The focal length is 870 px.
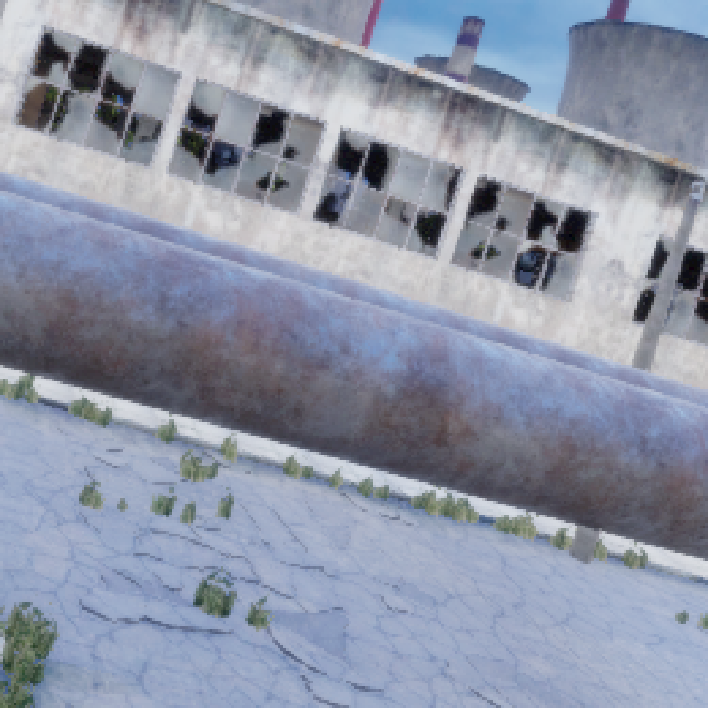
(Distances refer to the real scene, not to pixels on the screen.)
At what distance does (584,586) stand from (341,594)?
23.8ft

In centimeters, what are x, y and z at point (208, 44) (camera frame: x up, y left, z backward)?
(788, 369, -2096)

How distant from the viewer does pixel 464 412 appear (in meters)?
3.30

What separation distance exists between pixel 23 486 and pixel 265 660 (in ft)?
15.9

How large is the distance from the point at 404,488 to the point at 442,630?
23.4 ft

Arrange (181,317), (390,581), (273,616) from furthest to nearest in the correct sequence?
(390,581) → (273,616) → (181,317)

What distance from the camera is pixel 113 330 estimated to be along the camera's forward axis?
2.82 meters

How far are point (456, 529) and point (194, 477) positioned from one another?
254 inches

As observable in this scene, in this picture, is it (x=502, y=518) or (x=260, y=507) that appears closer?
(x=260, y=507)

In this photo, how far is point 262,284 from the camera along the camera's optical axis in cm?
311

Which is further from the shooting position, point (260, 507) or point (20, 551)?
point (260, 507)

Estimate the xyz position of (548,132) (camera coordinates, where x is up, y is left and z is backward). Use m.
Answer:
(6.25, -5.23, -24.58)

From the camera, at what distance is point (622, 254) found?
26177 millimetres

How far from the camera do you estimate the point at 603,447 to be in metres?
3.52

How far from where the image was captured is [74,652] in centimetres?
1054

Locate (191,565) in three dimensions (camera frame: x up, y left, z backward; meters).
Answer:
(-3.05, 2.55, -13.83)

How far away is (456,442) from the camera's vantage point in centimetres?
332

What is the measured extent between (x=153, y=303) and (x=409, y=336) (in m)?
0.96

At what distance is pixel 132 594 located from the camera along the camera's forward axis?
485 inches

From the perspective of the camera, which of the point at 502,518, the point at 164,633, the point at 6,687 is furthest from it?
the point at 502,518

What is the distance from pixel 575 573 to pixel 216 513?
876 cm

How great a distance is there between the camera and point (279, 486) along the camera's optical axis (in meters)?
19.1

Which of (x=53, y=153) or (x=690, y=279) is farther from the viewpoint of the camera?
(x=690, y=279)
